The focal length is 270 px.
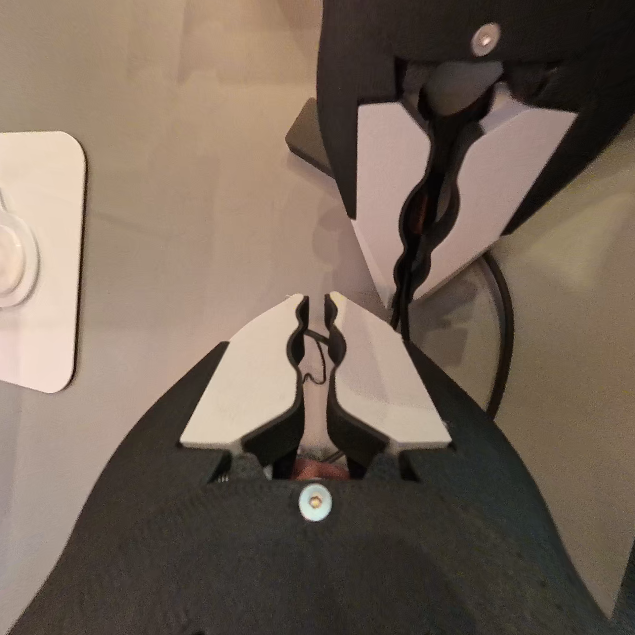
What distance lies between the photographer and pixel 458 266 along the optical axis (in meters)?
0.118

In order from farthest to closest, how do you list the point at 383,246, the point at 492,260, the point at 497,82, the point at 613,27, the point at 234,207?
1. the point at 234,207
2. the point at 492,260
3. the point at 383,246
4. the point at 497,82
5. the point at 613,27

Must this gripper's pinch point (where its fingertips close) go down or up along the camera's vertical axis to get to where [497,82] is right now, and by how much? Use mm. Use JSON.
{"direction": "up", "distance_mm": 63}

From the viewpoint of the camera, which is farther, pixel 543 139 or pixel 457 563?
pixel 543 139

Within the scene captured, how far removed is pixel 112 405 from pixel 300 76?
11.54 inches

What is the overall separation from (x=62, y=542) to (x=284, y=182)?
38.1 cm

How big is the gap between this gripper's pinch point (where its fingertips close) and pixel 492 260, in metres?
0.101

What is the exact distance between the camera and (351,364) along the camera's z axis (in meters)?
0.084

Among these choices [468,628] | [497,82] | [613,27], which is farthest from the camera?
[497,82]

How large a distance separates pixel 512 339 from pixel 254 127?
215mm

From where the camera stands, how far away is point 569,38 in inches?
2.54

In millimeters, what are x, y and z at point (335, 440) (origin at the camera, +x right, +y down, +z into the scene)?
(5, 34, 75)

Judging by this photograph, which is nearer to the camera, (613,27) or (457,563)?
(457,563)

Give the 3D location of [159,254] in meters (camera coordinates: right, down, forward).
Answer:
(-0.125, -0.050, 0.211)

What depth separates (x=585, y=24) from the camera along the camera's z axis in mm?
62

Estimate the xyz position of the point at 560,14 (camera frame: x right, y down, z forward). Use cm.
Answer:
(5.6, -7.1, 6.2)

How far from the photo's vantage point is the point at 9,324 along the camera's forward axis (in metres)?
0.250

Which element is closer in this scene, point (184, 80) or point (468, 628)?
point (468, 628)

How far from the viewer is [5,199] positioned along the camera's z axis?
24.3 centimetres

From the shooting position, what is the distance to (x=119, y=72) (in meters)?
0.213

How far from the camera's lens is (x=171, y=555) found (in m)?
0.043

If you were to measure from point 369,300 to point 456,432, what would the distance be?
4.56 inches

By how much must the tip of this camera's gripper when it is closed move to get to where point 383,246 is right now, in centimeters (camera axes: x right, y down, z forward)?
(2.9, -2.1, -2.3)

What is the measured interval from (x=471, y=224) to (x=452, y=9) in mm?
62

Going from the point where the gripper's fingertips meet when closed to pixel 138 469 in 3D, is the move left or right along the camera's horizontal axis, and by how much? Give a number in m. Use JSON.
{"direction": "left", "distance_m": 0.039}

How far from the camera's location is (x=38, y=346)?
242mm

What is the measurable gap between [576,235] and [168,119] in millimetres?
283
